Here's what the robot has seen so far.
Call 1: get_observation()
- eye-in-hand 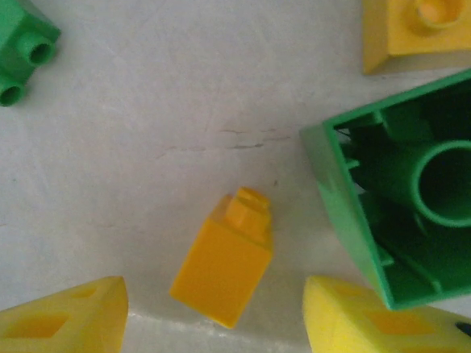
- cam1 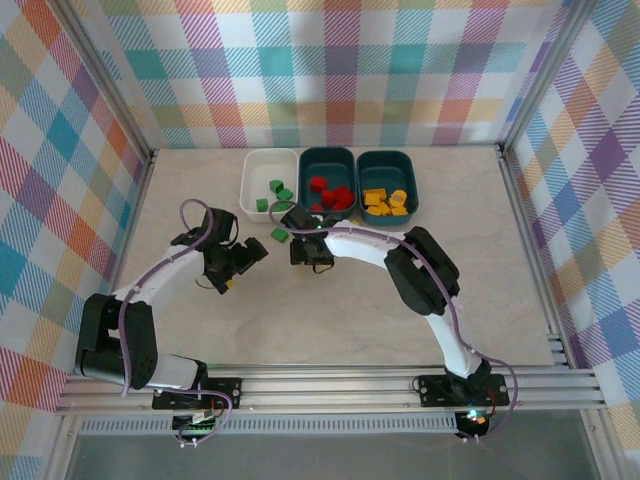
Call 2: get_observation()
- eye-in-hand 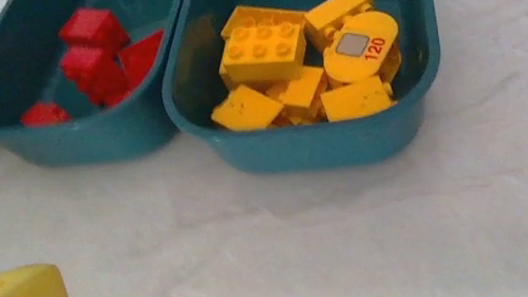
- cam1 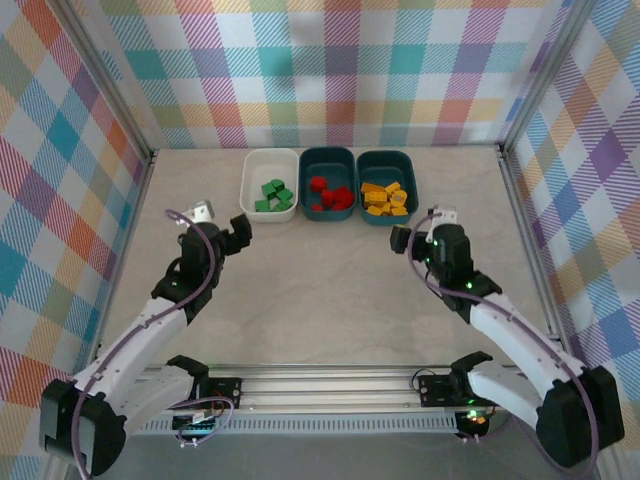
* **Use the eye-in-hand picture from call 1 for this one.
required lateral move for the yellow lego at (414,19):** Right.
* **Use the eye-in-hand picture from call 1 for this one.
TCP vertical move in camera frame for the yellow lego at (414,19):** Up.
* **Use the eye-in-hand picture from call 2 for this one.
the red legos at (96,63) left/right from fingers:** 5.8 inches left.
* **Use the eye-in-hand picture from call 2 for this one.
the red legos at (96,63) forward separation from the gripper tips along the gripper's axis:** 10.1 inches.
